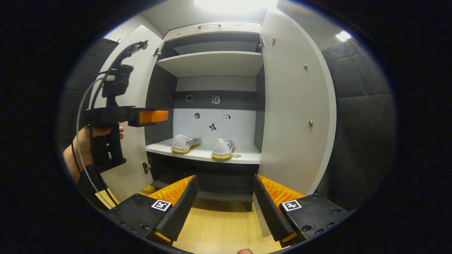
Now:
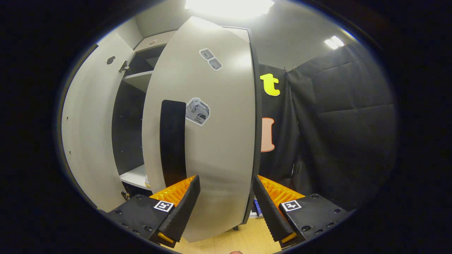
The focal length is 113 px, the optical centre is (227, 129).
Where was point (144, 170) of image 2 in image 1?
[171, 143]
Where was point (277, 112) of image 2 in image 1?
hidden
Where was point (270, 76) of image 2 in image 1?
hidden
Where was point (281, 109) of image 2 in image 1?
hidden
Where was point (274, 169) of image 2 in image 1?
hidden
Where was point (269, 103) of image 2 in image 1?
hidden
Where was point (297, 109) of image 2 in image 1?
hidden
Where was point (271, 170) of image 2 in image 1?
hidden
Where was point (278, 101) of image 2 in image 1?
hidden
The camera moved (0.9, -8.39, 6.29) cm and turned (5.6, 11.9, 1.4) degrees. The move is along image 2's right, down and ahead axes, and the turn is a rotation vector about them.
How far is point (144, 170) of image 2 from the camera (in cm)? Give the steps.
Match in image 1: (171, 143)
Lens distortion: too large to triangulate
Depth by eye: about 38.1 cm
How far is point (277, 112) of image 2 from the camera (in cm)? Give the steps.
Match in image 1: hidden, so can't triangulate
Depth by eye: about 91.8 cm
